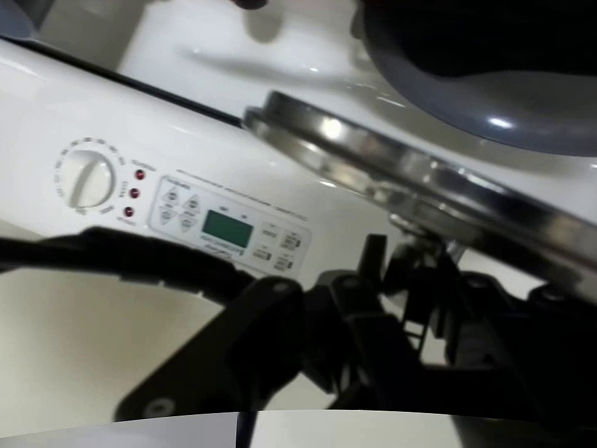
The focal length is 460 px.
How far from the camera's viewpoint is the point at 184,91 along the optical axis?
0.459 metres

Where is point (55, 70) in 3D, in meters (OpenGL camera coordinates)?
(-0.224, 0.141, -0.431)

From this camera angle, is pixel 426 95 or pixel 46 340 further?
pixel 46 340

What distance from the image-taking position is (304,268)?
0.394m

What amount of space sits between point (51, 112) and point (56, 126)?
0.014m

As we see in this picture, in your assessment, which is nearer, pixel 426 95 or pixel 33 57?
pixel 426 95

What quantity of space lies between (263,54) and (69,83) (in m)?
0.179

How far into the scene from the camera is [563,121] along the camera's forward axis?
29.6 centimetres

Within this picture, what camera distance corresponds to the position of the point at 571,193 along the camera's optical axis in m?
0.395

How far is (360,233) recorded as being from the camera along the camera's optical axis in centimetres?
38.6

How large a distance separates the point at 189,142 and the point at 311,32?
157mm

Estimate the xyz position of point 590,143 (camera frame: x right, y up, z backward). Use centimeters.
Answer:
(19.0, 5.3, -29.0)

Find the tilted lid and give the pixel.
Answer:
(477, 208)

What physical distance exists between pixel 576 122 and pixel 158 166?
0.329 meters

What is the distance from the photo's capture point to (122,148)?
16.33 inches

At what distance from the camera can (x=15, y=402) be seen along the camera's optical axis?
1.561ft

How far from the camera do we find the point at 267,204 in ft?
1.302
